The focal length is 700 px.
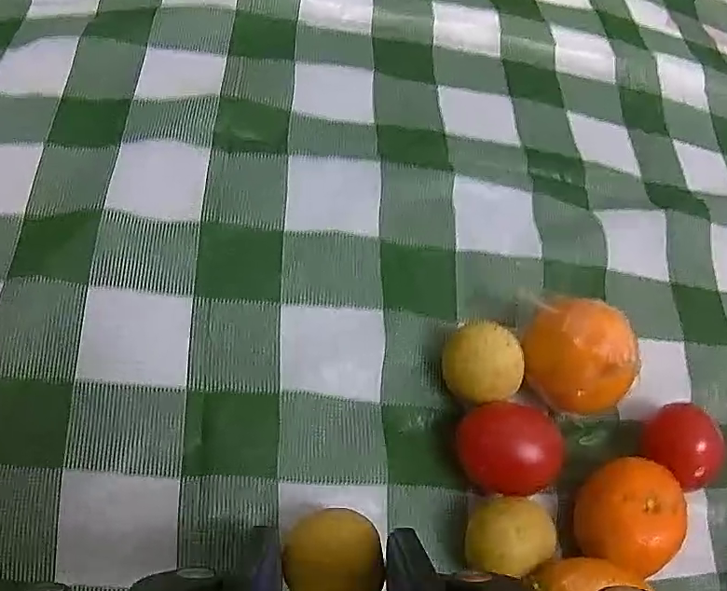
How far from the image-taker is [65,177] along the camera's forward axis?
220 millimetres

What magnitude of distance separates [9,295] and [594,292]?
203 millimetres

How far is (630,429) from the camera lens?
22.9cm

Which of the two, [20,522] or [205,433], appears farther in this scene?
[205,433]

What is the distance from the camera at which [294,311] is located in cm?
21.7

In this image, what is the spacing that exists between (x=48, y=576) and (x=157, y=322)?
82 millimetres

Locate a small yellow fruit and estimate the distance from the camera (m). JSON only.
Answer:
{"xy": [334, 561], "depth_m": 0.138}

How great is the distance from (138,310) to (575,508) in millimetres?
148

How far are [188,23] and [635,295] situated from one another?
8.40 inches

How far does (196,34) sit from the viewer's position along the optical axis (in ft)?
0.889

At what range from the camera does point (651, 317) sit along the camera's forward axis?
0.825ft

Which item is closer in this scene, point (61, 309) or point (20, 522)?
point (20, 522)

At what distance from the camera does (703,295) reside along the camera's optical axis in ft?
0.863

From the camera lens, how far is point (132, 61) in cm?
25.6

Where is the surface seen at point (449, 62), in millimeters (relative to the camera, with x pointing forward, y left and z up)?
(297, -39, 105)

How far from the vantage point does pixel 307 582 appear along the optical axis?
0.453ft

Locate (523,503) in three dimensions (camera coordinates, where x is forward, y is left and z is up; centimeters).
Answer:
(18.7, -4.6, -5.9)

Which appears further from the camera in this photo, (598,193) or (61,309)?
(598,193)
